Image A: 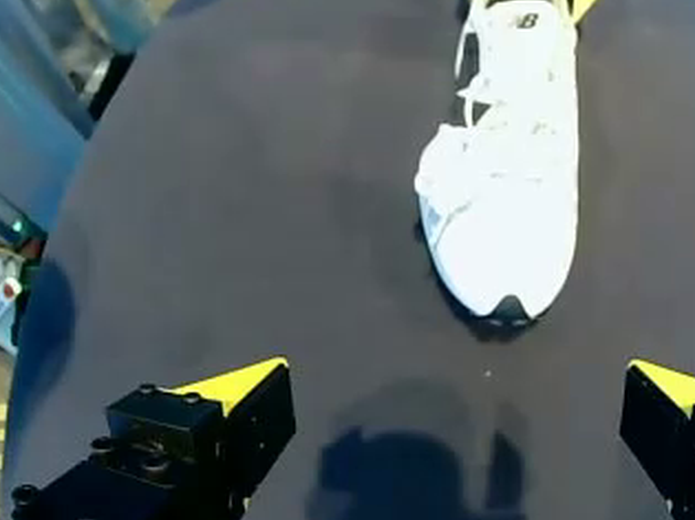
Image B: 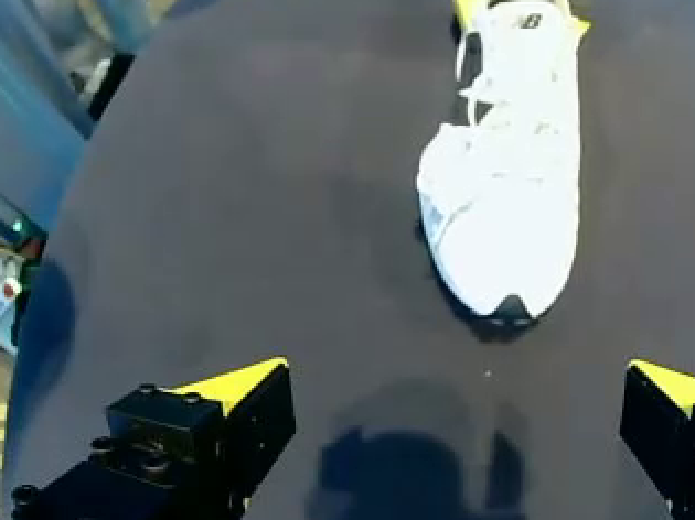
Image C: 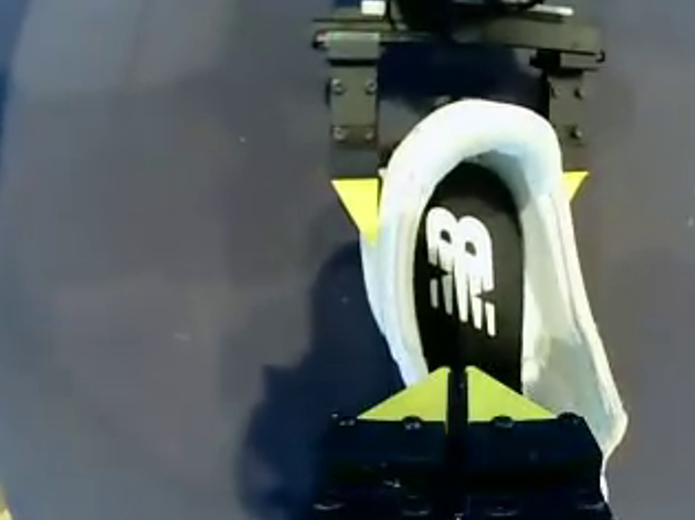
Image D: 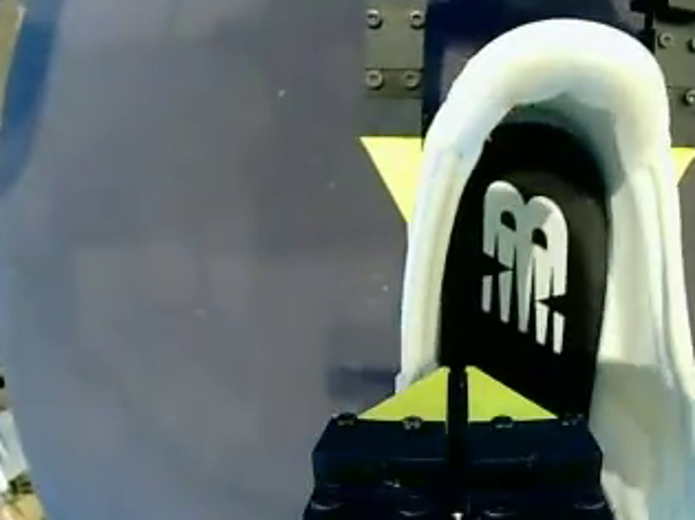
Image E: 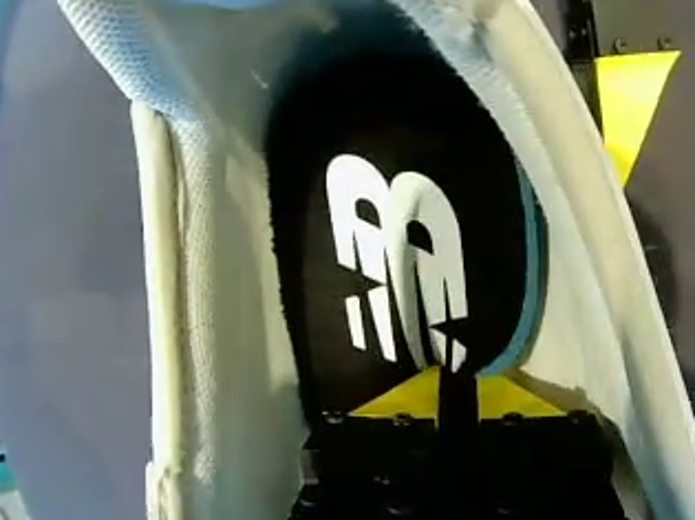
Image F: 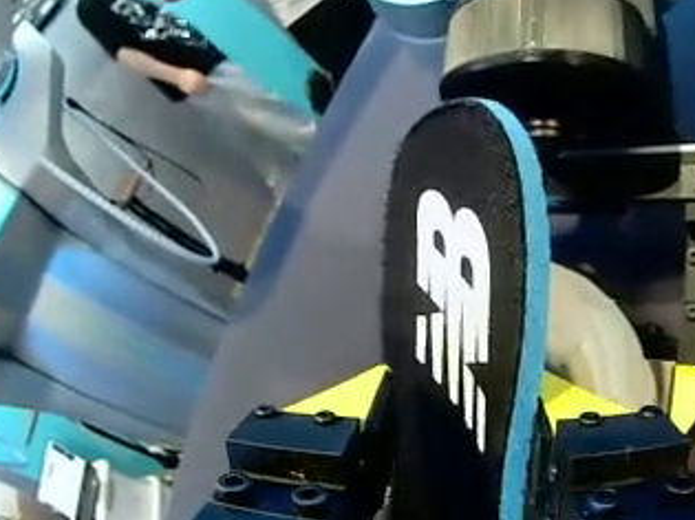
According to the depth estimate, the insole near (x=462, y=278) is 0.10 m from the camera.
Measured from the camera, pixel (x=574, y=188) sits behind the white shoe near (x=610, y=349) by 0.04 m.
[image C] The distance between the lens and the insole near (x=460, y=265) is 0.20 m.
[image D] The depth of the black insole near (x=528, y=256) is 0.15 m.
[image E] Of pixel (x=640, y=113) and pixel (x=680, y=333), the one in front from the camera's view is pixel (x=640, y=113).
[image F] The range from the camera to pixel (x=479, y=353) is 0.09 m.
